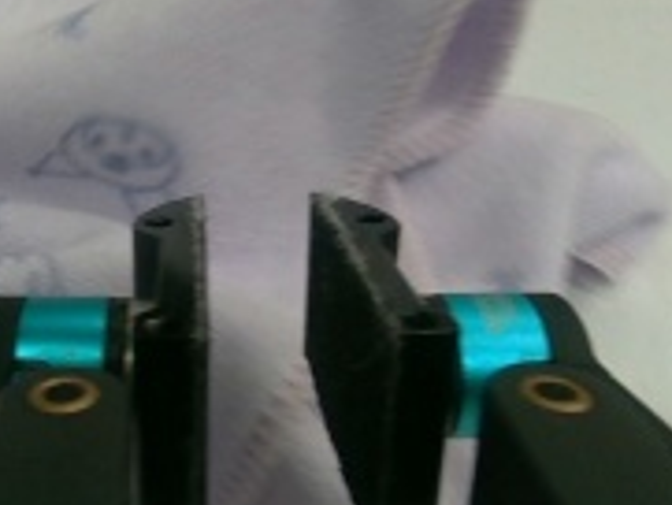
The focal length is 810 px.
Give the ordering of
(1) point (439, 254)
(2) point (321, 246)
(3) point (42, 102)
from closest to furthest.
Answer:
(2) point (321, 246) → (3) point (42, 102) → (1) point (439, 254)

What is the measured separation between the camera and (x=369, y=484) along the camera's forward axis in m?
0.084

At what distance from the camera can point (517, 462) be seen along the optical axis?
0.067 metres

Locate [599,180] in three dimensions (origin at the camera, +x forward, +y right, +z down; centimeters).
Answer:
(19.9, 5.8, -1.7)

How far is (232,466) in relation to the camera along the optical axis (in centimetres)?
10.1

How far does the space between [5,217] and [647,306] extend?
0.461 feet

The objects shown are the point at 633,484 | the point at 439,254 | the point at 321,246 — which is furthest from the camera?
the point at 439,254

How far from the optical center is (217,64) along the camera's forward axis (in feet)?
0.452

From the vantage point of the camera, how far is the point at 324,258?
95 mm

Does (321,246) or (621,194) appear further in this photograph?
(621,194)

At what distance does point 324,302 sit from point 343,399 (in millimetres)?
12

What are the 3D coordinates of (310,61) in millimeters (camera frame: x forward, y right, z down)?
(145, -5, -34)

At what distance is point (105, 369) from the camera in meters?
0.073

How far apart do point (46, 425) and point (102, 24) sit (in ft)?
0.316

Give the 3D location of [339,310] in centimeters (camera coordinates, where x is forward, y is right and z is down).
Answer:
(9.0, 0.0, 0.6)

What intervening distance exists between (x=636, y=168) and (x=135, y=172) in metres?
0.124

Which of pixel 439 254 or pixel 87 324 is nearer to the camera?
pixel 87 324

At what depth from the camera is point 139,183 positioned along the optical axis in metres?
0.141

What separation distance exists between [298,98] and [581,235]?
0.274 feet

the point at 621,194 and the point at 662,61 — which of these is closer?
the point at 621,194

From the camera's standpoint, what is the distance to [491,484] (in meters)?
0.072

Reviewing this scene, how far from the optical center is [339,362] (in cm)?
9.1
